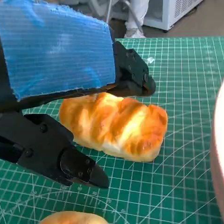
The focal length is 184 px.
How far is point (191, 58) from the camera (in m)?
0.273
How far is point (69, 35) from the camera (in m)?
0.064
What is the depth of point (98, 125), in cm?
17.3
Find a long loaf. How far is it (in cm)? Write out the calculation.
Pixel: (116, 125)
Endpoints: (59, 107), (163, 139)
Size in pixels = sqrt((163 - 59)^2 + (139 - 107)^2) = 109 px
Real size: about 10.9 cm
Distance from the camera = focal length * real size / size in pixels = 184 * 10.9 / 109 = 18.4 cm
